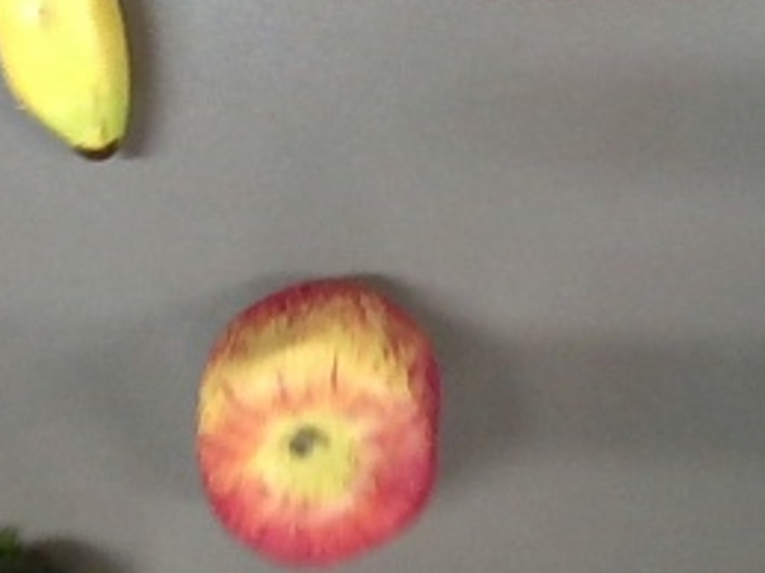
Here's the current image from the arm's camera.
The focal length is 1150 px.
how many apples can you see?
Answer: Just one
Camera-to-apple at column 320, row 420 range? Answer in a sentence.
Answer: The distance between the lens and the apple at column 320, row 420 is 29.4 cm.
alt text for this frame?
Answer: Fruit on a plain grey surface
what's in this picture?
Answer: A red and yellow apple sits on a grey surface, with the end of a banana at the top left and a bit of something green at the bottom left corner.
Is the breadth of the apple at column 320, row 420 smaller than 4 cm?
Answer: no
